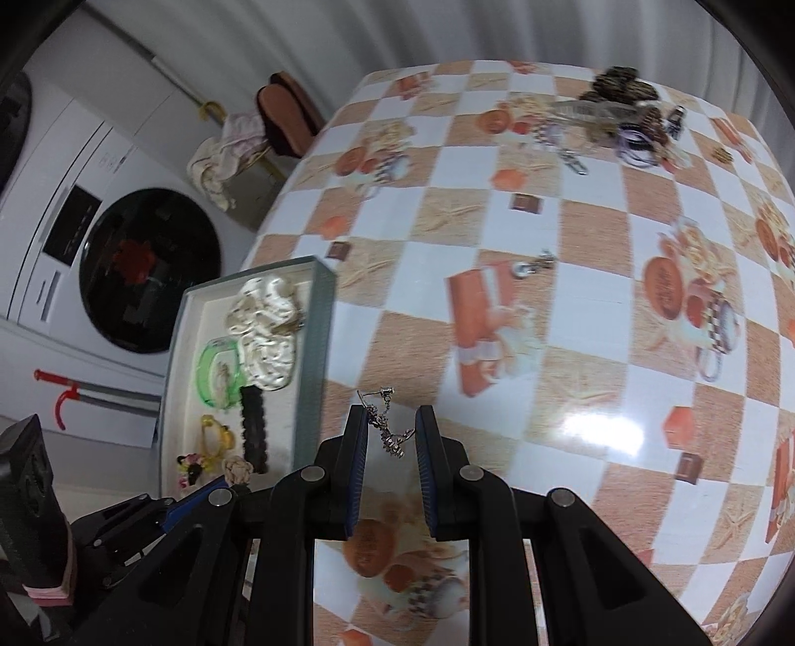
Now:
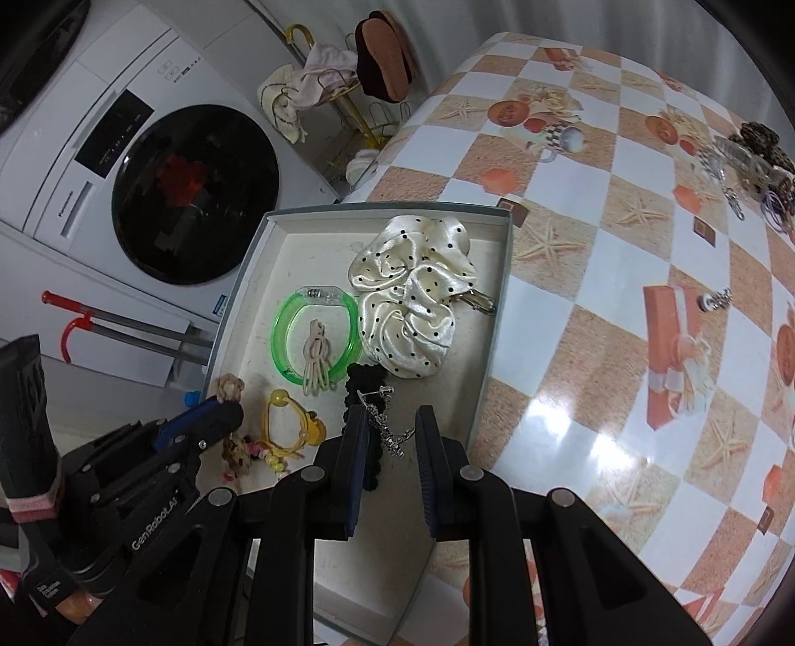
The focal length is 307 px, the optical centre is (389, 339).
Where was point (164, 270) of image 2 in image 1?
[135, 342]
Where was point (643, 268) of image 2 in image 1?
[448, 261]
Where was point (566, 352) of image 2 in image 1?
[377, 349]
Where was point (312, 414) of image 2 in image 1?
[225, 427]
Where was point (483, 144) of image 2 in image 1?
[326, 198]
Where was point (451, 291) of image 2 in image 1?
[274, 325]
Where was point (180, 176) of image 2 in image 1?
[133, 257]
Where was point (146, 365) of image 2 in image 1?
[132, 428]
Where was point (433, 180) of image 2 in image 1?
[290, 240]
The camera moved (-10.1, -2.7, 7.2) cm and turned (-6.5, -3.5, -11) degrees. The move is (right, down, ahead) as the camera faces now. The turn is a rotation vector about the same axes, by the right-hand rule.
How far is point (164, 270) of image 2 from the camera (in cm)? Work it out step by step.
Match in image 1: (135, 342)
Lens distortion: too large to triangulate
Estimated depth ≈ 63.1 cm
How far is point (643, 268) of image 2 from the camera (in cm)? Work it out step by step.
Match in image 1: (448, 261)
Lens distortion: too large to triangulate
Estimated depth ≈ 15.3 cm
